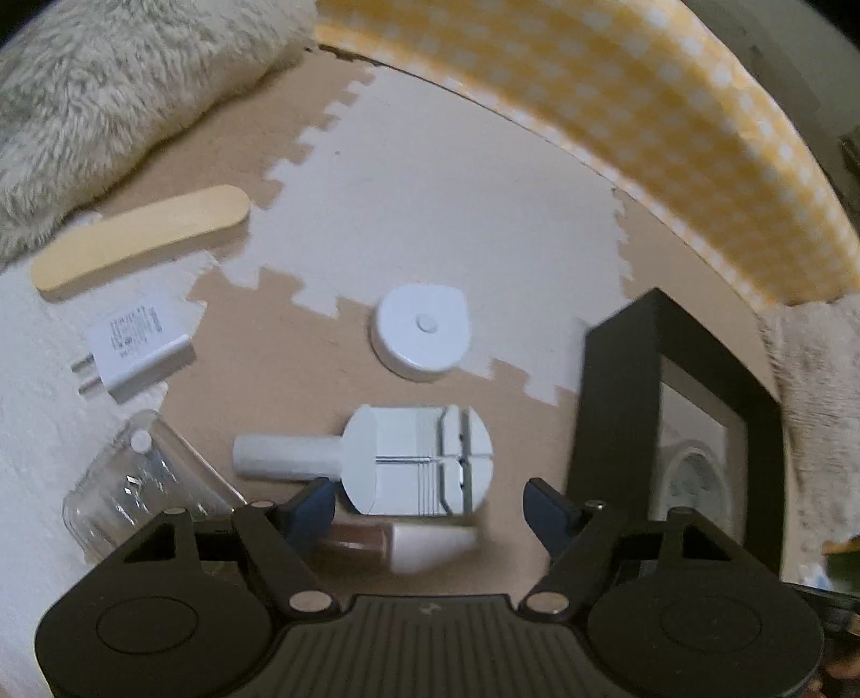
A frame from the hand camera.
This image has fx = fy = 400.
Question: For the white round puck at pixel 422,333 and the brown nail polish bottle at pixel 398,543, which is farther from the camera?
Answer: The white round puck.

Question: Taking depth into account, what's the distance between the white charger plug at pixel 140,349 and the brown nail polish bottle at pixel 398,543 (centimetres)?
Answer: 13.8 centimetres.

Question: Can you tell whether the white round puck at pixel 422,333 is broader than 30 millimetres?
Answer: Yes.

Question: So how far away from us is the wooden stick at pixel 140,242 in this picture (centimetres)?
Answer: 16.1 centimetres.

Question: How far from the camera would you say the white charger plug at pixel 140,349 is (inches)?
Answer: 5.6 inches.

